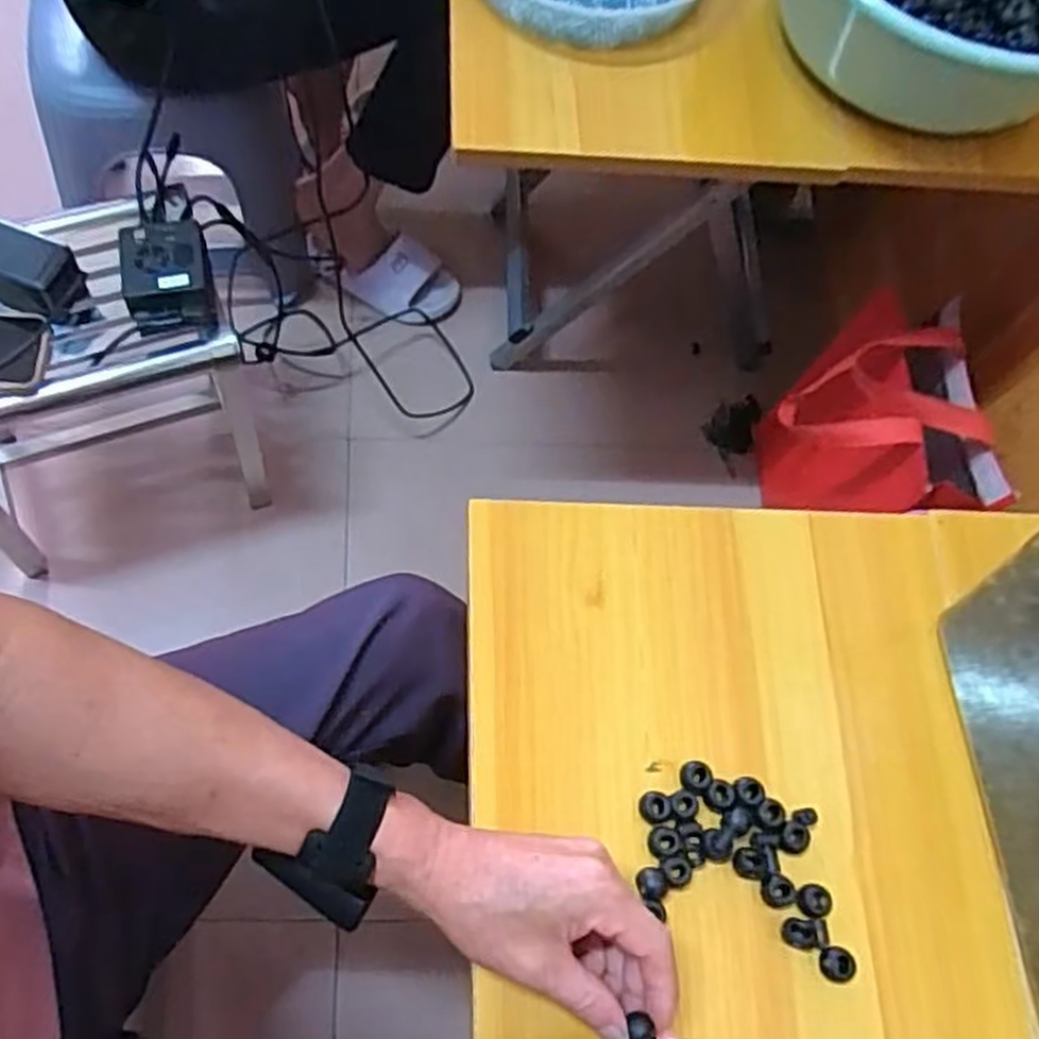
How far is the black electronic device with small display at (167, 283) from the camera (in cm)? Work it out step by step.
Opposite edges: (167, 220), (167, 332)
Physical size ~ 10.2 cm
Apparent size = 332 - 220 = 112 px
Focal length ~ 840 px
Depth = focal length * physical size / apparent size = 840 * 10.2 / 112 = 76.5 cm
